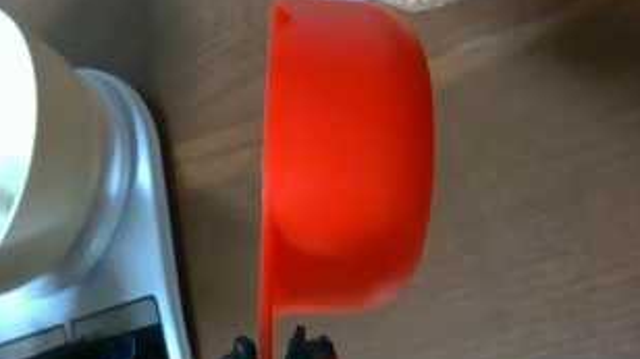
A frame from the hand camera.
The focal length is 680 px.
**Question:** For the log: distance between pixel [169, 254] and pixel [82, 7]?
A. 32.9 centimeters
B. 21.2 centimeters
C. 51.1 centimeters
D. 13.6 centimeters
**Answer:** B.

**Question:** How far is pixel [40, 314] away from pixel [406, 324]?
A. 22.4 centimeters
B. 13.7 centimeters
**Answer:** A.

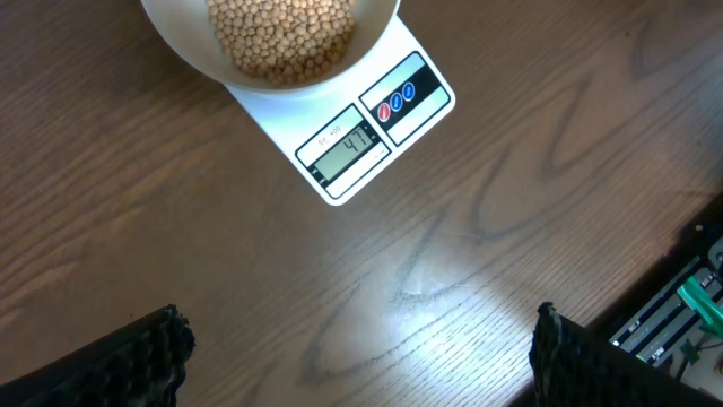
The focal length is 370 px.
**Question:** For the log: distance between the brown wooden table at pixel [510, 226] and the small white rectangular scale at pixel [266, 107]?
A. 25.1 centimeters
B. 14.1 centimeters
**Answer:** A.

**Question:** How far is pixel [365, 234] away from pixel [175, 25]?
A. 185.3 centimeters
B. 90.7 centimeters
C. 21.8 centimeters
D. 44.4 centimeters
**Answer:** C.

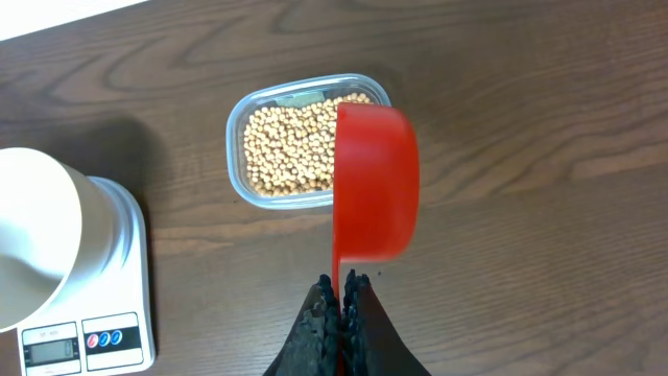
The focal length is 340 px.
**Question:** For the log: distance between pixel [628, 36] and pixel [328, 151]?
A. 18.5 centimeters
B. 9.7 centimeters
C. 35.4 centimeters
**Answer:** C.

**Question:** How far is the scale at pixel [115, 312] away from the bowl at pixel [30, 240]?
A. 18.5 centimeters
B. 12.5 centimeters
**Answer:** B.

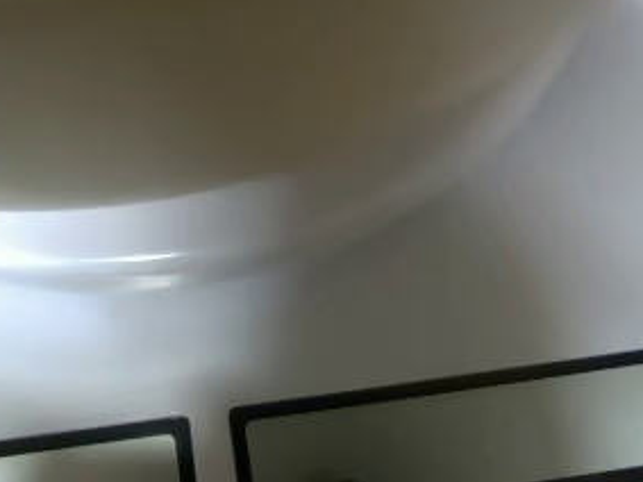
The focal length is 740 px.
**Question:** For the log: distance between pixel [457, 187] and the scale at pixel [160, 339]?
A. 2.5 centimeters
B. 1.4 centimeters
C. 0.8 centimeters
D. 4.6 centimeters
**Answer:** D.

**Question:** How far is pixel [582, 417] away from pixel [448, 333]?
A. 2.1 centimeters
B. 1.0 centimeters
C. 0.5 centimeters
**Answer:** A.

